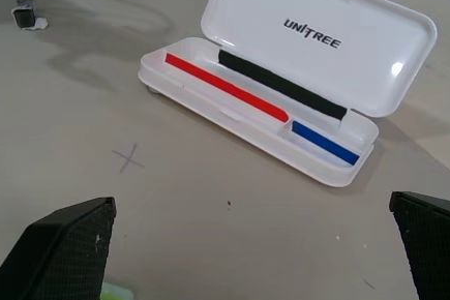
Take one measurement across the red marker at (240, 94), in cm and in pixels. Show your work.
Actual size ≈ 12.3 cm
Edges: (166, 56), (289, 119)
Size in the image = sqrt((289 - 166)^2 + (119 - 56)^2) = 138 px
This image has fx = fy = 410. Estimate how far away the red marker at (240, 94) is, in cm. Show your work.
Depth = focal length * actual size / size in the image = 410 * 12.3 / 138 = 36.5 cm
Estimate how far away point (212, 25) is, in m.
0.381
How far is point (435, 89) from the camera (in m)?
0.433
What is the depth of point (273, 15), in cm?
35.3
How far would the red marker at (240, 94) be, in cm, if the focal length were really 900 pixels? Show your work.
Depth = focal length * actual size / size in the image = 900 * 12.3 / 138 = 80.2 cm
